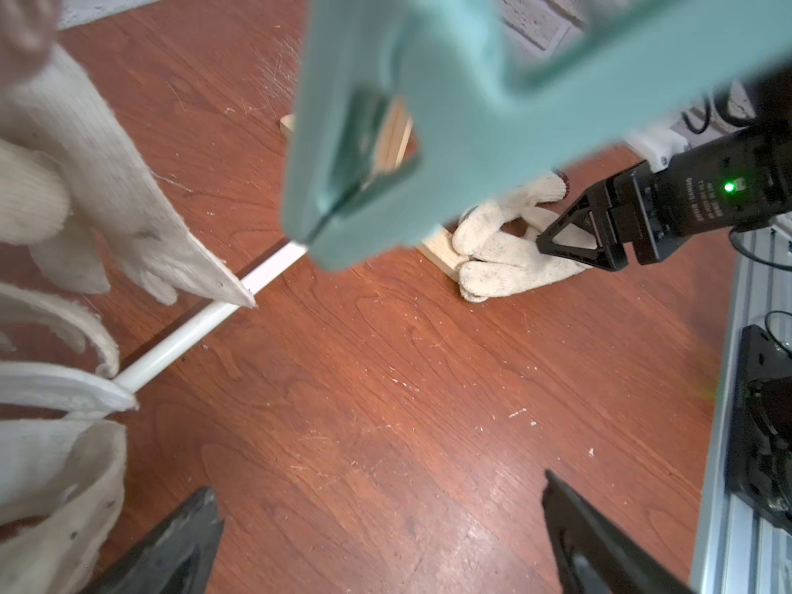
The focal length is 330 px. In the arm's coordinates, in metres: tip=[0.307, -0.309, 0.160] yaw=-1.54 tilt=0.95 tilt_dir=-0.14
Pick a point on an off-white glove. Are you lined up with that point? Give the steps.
Off-white glove: at (509, 269)
Going straight down, the gripper lands at: (333, 489)
Error right in the image ~ 0.152 m
Error up in the image ~ 0.173 m
Image right, in the arm's axes = (cos(yaw), sin(yaw)) = (cos(-1.54), sin(-1.54)) = (0.031, -1.000)
Image up, in the arm's axes = (-sin(yaw), cos(yaw)) = (1.000, 0.031)
Move = error right * image right + error up * image up = 0.152 * (0.031, -1.000) + 0.173 * (1.000, 0.031) = (0.178, -0.147) m
Target = tip + move = (0.307, -0.309) + (0.178, -0.147) = (0.485, -0.456) m
Distance to move = sqrt(0.178**2 + (-0.147)**2) = 0.231 m
Lined up (within 0.02 m)? 0.231 >= 0.02, so no
